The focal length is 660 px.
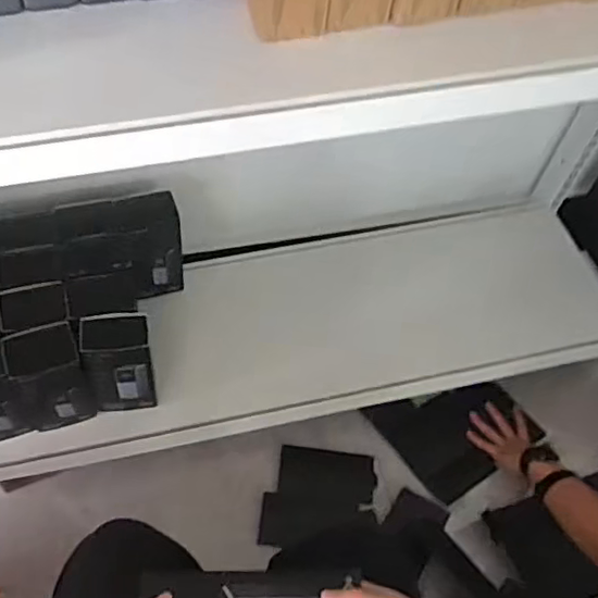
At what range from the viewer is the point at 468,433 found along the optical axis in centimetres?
139.2

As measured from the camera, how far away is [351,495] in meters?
1.255

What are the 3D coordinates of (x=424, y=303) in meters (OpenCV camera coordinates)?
(0.256, 0.020, 1.420)

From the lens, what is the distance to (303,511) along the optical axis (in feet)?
4.059

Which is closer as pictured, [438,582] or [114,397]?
[114,397]

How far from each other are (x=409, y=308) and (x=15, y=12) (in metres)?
0.952

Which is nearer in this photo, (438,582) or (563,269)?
(438,582)

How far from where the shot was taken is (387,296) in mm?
1405

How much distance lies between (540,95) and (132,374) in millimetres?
658

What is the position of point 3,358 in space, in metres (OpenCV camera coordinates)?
(-0.437, 0.089, 0.928)

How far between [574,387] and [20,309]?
4.126 feet

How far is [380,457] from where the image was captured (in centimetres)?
130.0

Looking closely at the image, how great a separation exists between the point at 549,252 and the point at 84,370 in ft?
3.311

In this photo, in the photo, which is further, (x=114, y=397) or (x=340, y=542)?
(x=340, y=542)

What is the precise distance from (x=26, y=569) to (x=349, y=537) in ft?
1.964

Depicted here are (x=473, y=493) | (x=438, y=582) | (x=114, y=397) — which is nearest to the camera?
(x=114, y=397)

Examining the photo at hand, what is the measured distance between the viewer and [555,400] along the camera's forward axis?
5.398 feet

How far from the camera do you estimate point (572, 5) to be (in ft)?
2.602

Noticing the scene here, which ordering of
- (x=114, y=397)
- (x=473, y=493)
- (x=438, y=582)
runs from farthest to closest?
(x=473, y=493)
(x=438, y=582)
(x=114, y=397)

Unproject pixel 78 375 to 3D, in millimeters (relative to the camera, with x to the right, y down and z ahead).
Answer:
(-339, 120, 973)

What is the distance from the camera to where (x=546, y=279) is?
147.5 cm

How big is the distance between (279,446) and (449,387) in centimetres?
39.7

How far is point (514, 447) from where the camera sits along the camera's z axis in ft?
4.358
